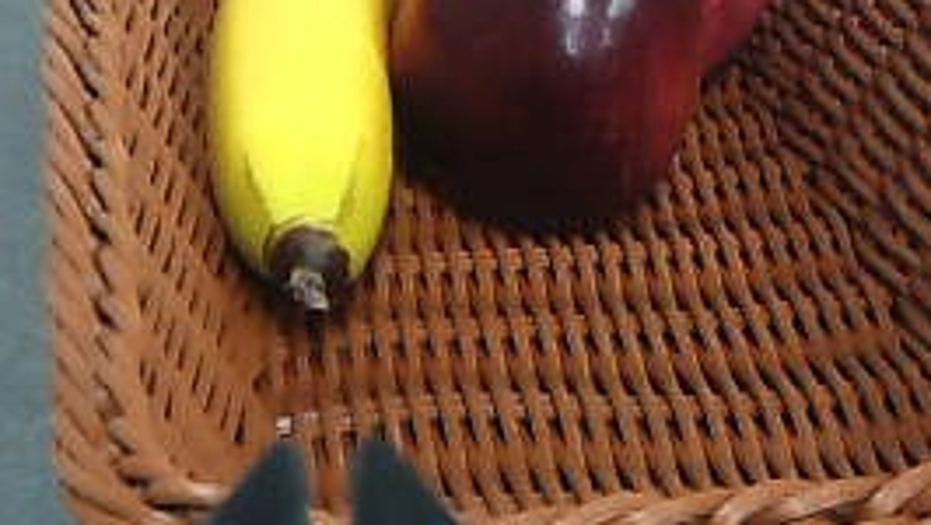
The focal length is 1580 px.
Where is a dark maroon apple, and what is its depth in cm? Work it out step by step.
Position in the image: (551, 19)
Opposite edges: (393, 63), (701, 63)
Size in the image = 701 − 393 = 308 px
Actual size ≈ 6.1 cm
Distance from the camera = focal length × actual size ÷ size in the image = 1580 × 6.1 ÷ 308 = 31.3 cm
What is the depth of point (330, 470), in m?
0.270
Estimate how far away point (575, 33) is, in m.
0.301
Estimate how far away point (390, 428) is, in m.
0.278
